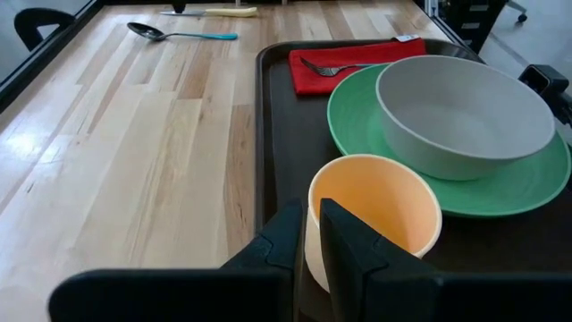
Input: How far back from pixel x=424, y=155 is pixel x=102, y=178 along the optical axis (inches)? No need to be exact. Just the number.
Output: 2
Input: How far back from pixel x=479, y=97 is pixel x=499, y=59 along the optical axis (inches)? No need to be exact. Just the number.
Output: 73
Input: How far back from pixel x=298, y=309 is pixel x=527, y=83 along the optical axis (inches)? No need to be exact. Just the number.
Output: 6
